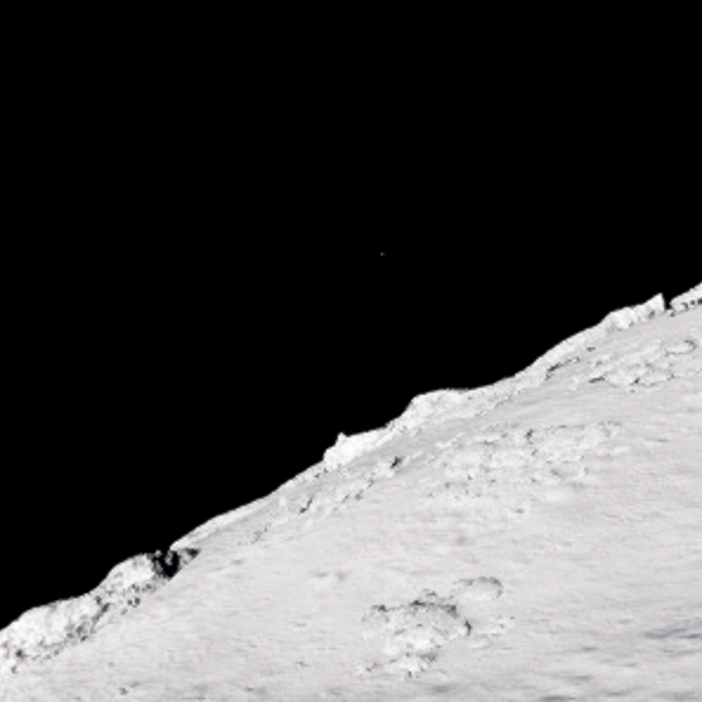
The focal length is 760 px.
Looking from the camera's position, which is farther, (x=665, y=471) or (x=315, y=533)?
(x=315, y=533)

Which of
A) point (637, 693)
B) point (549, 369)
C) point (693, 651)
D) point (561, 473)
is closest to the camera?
point (637, 693)

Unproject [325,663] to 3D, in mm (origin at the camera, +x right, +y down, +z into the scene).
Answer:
(-824, 9522, 21929)

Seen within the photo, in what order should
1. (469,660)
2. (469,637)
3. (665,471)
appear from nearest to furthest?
(469,660), (469,637), (665,471)

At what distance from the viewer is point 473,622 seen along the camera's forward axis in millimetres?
21257

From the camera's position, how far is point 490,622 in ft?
68.2

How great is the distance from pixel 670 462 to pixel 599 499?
2878 millimetres

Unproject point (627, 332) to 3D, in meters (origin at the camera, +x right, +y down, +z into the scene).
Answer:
(16.75, -0.62, 50.83)

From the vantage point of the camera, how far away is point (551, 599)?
69.9 ft

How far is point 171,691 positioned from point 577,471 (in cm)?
1690

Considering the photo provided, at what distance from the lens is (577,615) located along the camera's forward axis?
65.3 feet

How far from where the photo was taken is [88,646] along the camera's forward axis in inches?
1302

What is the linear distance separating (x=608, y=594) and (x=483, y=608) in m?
3.41

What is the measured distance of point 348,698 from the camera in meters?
19.1

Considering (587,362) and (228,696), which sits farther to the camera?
(587,362)

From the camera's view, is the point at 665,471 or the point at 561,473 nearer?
the point at 665,471

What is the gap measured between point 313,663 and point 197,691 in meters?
4.12

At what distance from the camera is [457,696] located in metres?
17.4

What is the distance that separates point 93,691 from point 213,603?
6458 millimetres

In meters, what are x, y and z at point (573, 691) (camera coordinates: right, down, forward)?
(4.59, 7.27, 15.98)

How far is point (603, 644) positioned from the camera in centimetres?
1783

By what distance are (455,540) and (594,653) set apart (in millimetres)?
10439

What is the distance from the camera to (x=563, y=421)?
3550 centimetres
